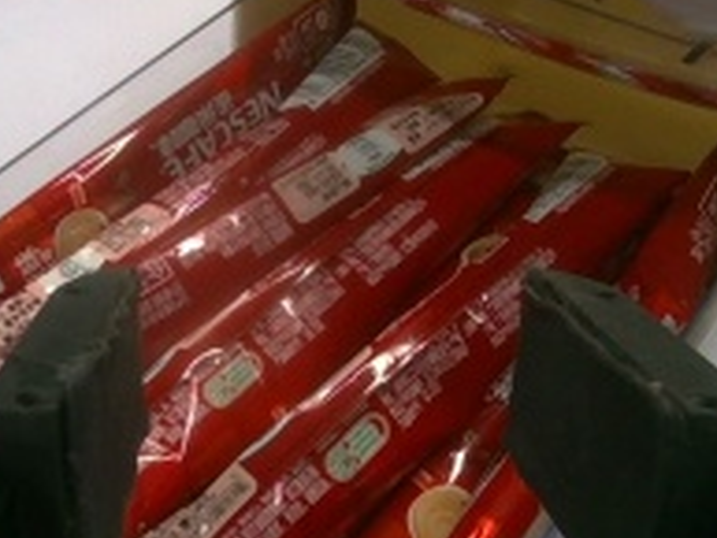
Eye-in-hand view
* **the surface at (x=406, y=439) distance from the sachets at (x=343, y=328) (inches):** 0.9
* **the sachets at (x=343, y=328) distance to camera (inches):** 6.0
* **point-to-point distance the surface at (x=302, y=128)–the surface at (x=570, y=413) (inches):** 4.3
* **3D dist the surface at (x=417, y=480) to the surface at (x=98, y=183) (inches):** 3.4
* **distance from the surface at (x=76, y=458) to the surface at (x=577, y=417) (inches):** 2.0
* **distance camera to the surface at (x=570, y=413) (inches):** 3.5
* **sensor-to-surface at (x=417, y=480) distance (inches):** 5.5
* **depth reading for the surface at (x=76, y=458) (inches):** 2.7
